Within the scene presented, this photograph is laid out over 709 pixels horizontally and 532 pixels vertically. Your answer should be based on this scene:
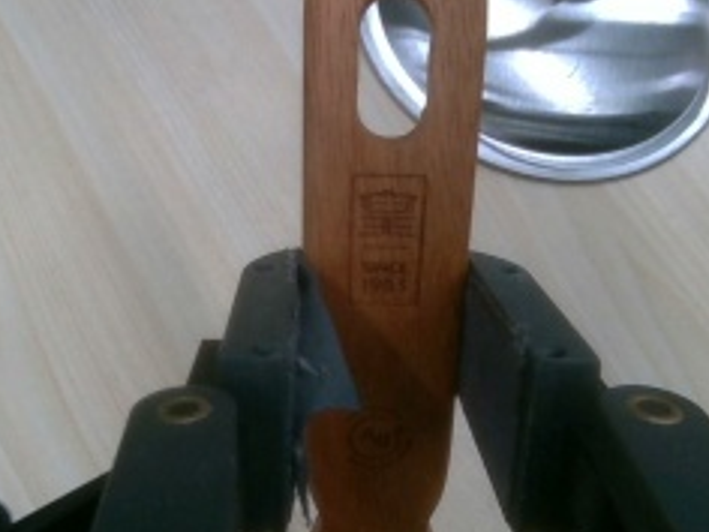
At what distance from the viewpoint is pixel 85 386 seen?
186mm

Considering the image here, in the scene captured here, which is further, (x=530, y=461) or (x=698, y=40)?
(x=698, y=40)

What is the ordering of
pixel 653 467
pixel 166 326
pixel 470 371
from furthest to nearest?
pixel 166 326 > pixel 470 371 > pixel 653 467

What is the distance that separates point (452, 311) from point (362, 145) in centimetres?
2.7

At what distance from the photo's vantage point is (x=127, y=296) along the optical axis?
19.5 centimetres

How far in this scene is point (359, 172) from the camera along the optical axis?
0.299ft

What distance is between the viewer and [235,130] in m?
0.214

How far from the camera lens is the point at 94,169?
0.203 meters

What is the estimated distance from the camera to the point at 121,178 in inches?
8.03

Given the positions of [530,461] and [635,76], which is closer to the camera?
[530,461]

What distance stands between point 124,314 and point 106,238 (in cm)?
2.5

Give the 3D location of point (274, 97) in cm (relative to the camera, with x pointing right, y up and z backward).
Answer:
(-2.7, 5.7, -22.0)

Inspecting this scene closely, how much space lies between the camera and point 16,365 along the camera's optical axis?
0.607 feet

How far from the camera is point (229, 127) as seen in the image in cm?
21.4

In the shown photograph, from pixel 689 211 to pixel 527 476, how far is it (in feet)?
0.619

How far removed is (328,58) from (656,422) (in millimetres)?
59

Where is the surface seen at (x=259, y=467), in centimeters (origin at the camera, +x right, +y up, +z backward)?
(-1.1, -2.3, -7.5)

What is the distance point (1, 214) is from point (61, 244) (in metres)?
0.021

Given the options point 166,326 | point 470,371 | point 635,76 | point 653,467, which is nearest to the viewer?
point 653,467

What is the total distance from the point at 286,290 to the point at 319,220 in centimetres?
1.1

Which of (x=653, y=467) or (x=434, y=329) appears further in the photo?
(x=434, y=329)

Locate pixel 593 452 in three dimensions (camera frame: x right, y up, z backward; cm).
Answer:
(2.6, -2.0, -7.2)

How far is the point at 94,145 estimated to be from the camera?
0.206 m
